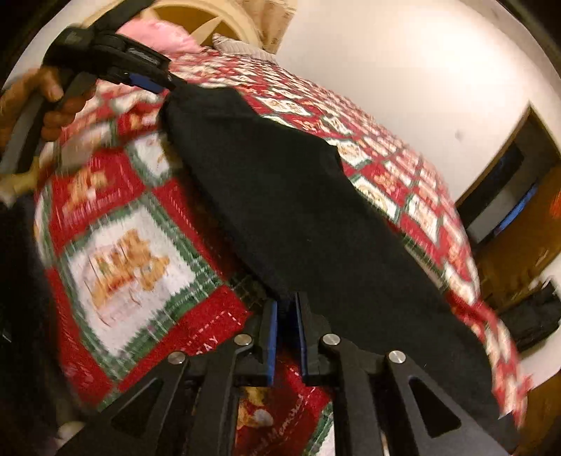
**distance camera the surface at <139, 115>**
~17.9 cm

**From the camera, how far is the pants at <281, 196>?**
~16.6 cm

**I want to know how far the surface at <133, 168> is from the camera.**
~13.7 cm

**Give me the difference in range between the surface at <153, 135> and the surface at <142, 315>, the first being farther.**
~8.4 cm

**Identify the one closer to the camera: the surface at <369, 161> or the surface at <311, 413>.**
The surface at <311, 413>

**What's the distance to the surface at <337, 236> from the camera position?**
~16.2 cm

